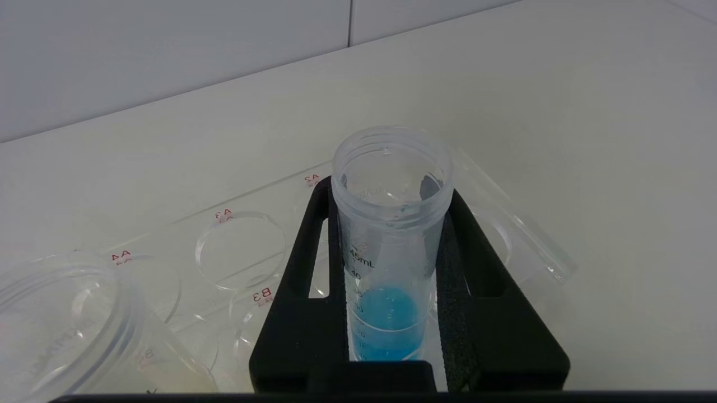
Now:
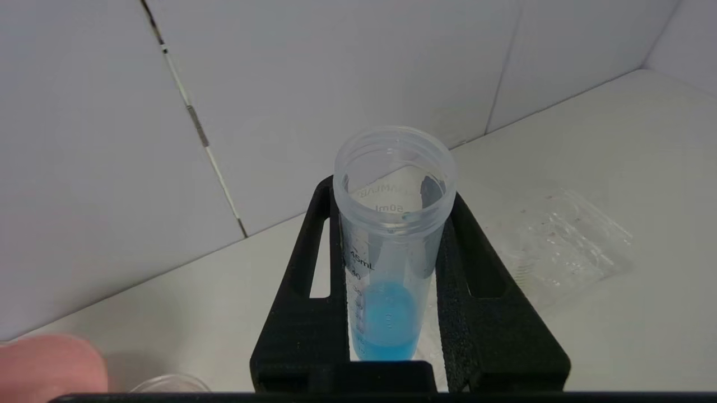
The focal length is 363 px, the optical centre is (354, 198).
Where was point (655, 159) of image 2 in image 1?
[638, 110]
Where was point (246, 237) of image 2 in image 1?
out of view
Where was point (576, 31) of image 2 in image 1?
out of view
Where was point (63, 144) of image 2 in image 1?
out of view
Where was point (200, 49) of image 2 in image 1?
out of view
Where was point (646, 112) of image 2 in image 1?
[628, 42]
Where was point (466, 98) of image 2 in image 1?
out of view
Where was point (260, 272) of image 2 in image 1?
out of view
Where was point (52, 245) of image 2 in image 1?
out of view
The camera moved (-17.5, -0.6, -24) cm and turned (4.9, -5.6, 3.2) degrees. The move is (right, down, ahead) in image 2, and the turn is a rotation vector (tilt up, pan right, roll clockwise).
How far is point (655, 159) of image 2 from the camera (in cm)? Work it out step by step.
Same point in image 1: (638, 110)
Lens distortion: small
Without the rotation = (638, 110) rotated by (-4.9, 5.6, -3.2) degrees = (688, 119)
Parallax in y = 119 − 159 = -40 px
Pixels from centre = 119 − 198 = -79 px
Depth = (focal length × move down − pixels from centre × move ahead) / parallax = (363 × (-0.6) − (-79) × (-24)) / (-40) = (-217.8 − 1896) / (-40) = -2113.8 / (-40) = 52.8 cm
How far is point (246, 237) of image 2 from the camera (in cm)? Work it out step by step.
Same point in image 1: out of view, so can't triangulate
Estimated depth ≈ 46.7 cm
